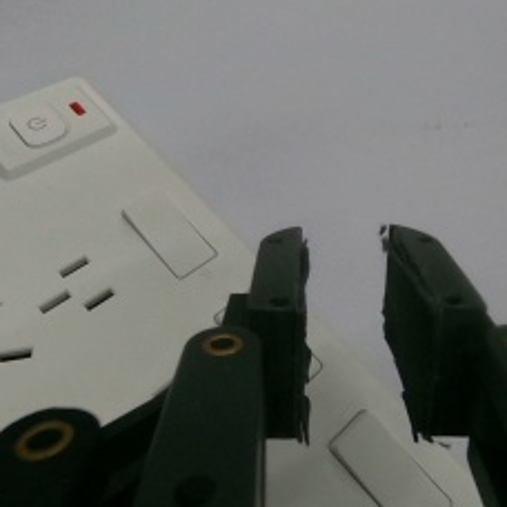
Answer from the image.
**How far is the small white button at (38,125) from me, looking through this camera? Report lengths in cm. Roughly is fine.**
15 cm.

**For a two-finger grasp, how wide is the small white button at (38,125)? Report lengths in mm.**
13 mm.

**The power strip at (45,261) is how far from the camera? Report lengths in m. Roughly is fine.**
0.13 m.

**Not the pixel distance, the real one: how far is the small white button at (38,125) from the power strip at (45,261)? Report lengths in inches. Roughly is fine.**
2 in.

